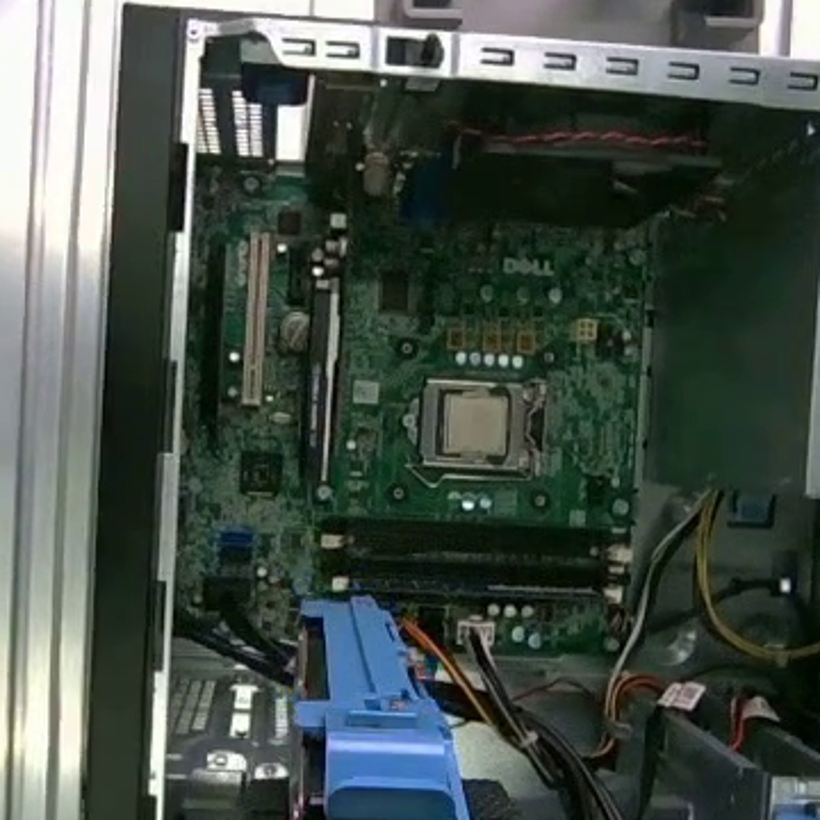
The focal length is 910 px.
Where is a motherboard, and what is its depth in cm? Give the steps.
Position in the image: (411, 427)
Opposite edges: (396, 604), (424, 222)
Apparent size = √((424 − 396)² + (604 − 222)²) = 383 px
Physical size ≈ 19.9 cm
Distance from the camera = focal length × physical size ÷ apparent size = 910 × 19.9 ÷ 383 = 47.3 cm
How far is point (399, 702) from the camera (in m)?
0.16
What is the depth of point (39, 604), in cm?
48.5
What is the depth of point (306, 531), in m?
0.47
